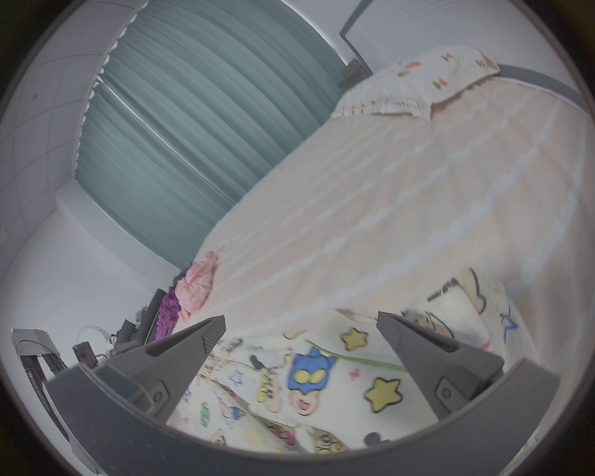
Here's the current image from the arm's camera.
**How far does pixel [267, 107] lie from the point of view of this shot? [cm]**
110.3 centimetres

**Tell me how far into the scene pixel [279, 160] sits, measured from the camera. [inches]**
54.9 inches

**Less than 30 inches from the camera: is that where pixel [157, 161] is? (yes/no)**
No

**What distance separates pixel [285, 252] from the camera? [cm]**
29.4 centimetres

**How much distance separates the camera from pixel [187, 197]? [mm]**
1536 millimetres

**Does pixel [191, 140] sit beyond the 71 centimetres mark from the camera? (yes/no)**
Yes

